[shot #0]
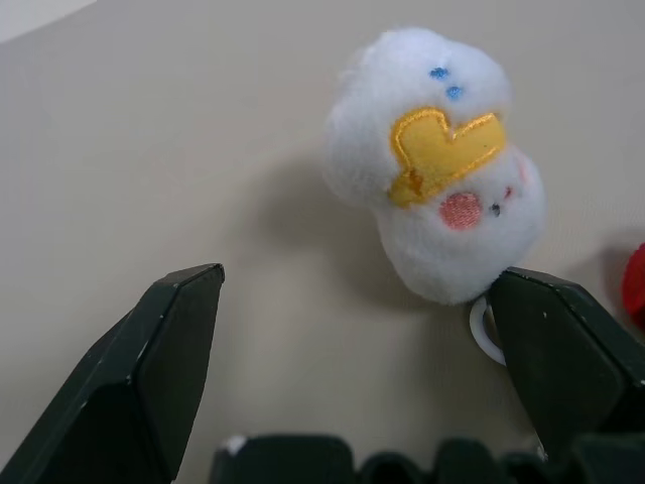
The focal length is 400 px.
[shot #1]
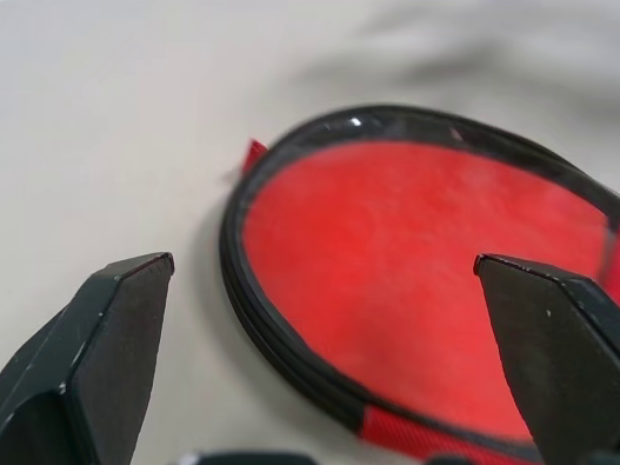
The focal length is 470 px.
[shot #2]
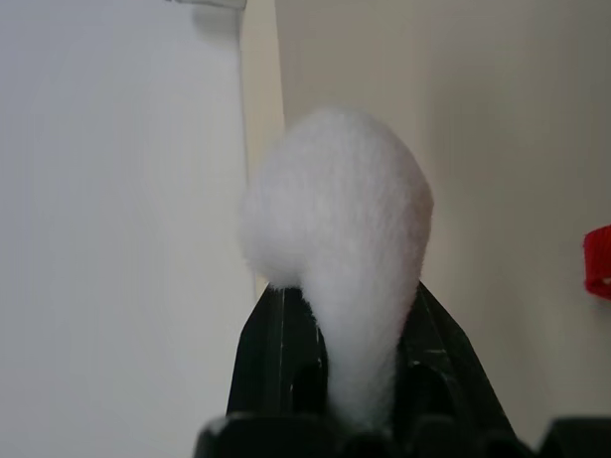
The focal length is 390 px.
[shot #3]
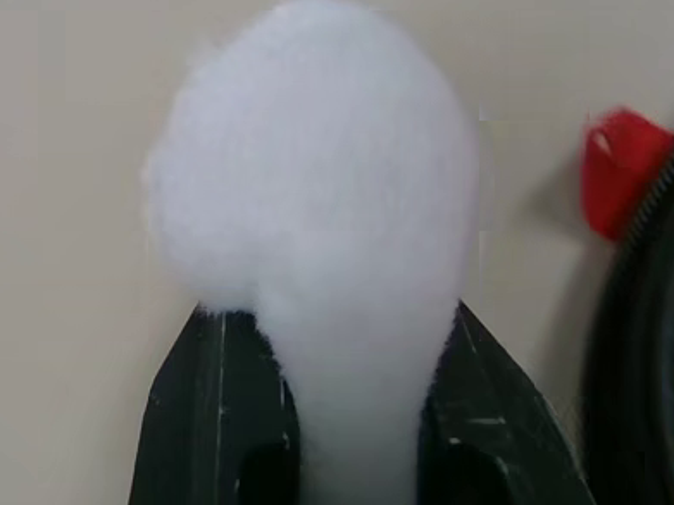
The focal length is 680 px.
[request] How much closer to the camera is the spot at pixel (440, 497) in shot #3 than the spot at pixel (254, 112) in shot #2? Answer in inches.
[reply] 19.3
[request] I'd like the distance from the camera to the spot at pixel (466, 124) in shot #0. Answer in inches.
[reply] 3.3
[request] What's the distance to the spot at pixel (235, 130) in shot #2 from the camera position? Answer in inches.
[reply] 24.4
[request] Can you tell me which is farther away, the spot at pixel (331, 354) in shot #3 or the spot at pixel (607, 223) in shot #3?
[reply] spot at pixel (607, 223) in shot #3
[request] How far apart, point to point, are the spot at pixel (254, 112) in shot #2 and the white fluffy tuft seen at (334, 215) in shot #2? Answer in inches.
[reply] 20.8
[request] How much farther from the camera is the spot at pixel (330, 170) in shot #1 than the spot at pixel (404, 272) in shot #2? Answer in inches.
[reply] 6.6
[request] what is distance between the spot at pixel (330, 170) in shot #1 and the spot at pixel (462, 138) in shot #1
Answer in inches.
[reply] 3.2
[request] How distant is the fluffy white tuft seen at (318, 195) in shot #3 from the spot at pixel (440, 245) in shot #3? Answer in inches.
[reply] 0.5
